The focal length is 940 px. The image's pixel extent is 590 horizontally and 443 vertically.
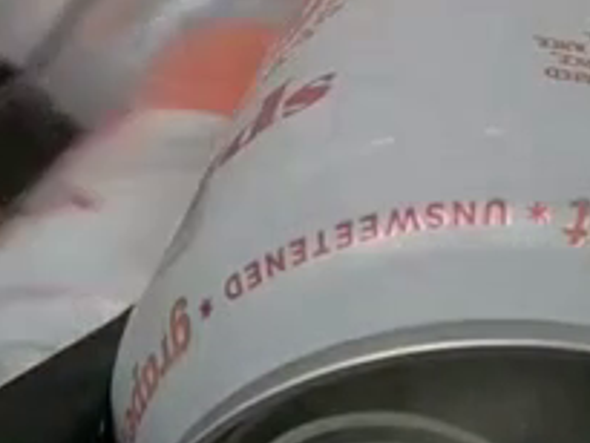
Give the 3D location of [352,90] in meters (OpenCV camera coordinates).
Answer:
(0.005, -0.011, 0.081)

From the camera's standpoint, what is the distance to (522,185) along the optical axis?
0.066 metres

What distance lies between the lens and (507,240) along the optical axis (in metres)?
0.063

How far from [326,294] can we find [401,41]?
0.099 feet

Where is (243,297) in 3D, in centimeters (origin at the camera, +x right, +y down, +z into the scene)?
(-0.4, 0.5, 7.0)

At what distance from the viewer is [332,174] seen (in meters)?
0.073

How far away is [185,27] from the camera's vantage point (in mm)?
238

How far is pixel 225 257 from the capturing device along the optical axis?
74 mm

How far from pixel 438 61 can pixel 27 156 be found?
205 millimetres

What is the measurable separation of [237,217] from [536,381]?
0.027 meters

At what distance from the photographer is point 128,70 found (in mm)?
250

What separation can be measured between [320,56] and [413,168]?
0.085 ft

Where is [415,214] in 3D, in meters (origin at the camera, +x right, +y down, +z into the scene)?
(0.009, -0.001, 0.066)

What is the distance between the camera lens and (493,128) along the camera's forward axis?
71mm

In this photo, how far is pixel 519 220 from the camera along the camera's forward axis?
0.064 metres

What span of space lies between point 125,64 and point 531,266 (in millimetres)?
202

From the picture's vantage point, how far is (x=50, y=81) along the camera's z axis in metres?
0.258
